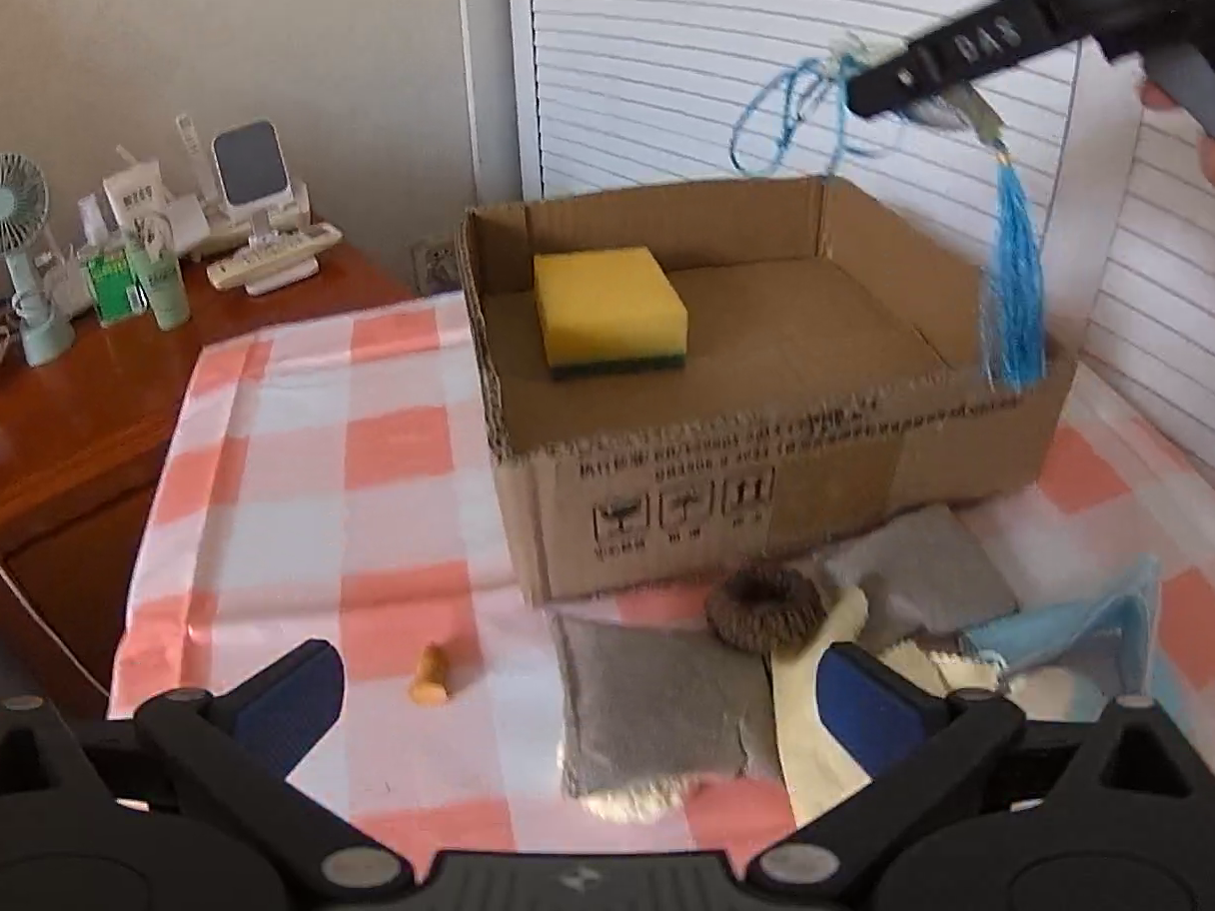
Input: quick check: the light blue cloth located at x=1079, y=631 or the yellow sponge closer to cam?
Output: light blue cloth
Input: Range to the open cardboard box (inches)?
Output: 10.4
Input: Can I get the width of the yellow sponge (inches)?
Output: 2.8
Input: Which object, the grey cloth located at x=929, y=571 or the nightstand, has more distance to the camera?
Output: nightstand
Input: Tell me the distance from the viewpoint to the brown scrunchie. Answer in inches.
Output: 10.1
